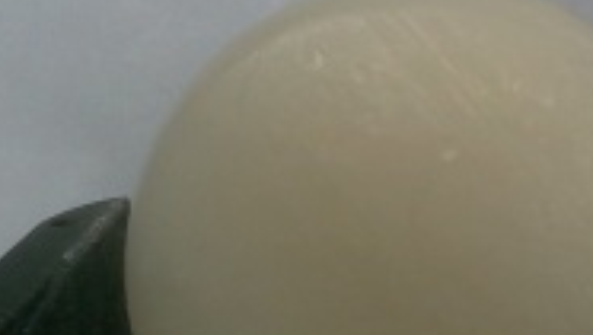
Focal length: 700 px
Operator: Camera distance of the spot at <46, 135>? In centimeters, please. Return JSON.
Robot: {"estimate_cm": 11.5}
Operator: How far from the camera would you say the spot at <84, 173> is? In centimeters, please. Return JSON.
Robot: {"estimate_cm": 11.3}
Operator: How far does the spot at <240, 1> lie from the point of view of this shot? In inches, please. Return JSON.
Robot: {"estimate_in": 4.3}
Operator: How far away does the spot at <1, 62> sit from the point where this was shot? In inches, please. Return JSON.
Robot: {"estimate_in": 4.6}
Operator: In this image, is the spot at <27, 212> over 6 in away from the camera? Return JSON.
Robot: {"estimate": false}
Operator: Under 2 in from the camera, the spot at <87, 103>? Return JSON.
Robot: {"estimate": false}
